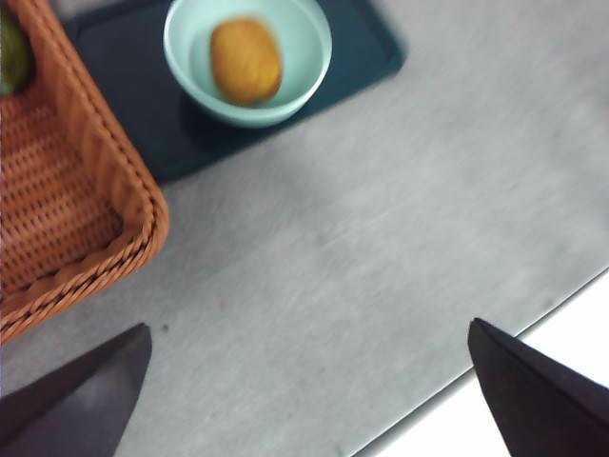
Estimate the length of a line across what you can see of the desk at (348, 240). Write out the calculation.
True span ~ 25.2 cm
Edges: (263, 142), (462, 372)
Span in pixels = sqrt((462 - 263)**2 + (372 - 142)**2) = 304 px
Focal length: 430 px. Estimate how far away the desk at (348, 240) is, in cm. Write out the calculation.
Depth = focal length * true span / span in pixels = 430 * 25.2 / 304 = 35.6 cm
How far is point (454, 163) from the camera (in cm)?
39.4
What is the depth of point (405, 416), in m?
0.341
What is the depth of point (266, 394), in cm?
32.4
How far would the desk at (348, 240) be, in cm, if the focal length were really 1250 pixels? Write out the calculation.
Depth = focal length * true span / span in pixels = 1250 * 25.2 / 304 = 103.6 cm
